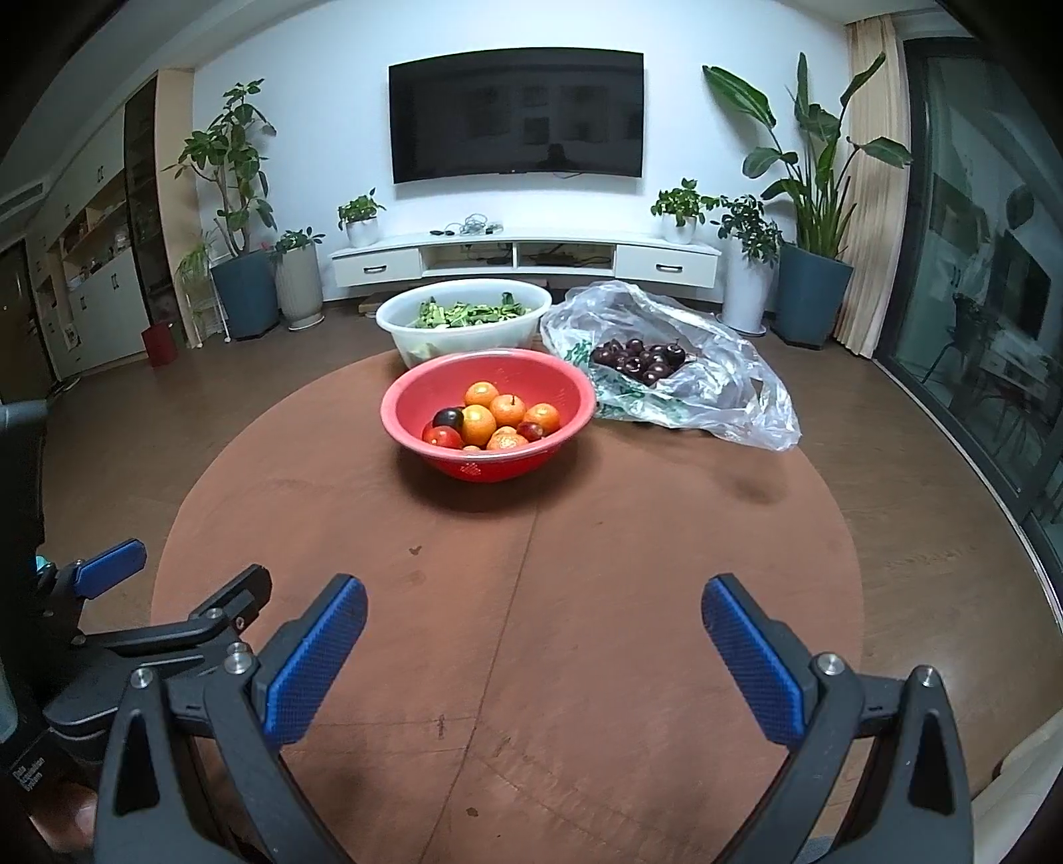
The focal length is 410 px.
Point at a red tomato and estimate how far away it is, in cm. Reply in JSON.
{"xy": [444, 436], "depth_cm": 34.8}
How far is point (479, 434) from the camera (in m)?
0.364
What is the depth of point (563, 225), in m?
2.291
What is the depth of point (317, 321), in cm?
222.7
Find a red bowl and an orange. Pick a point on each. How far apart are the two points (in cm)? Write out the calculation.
Red bowl: pixel (533, 376), depth ≈ 41.3 cm
Orange: pixel (478, 427), depth ≈ 36.3 cm
Difference in the image plane ≈ 7.5 cm
Depth difference = 41.3 − 36.3 = 5.0 cm
Straight-line distance = √(difference in the image plane² + depth difference²) = √(7.5² + 5.0²) = 9.0 cm
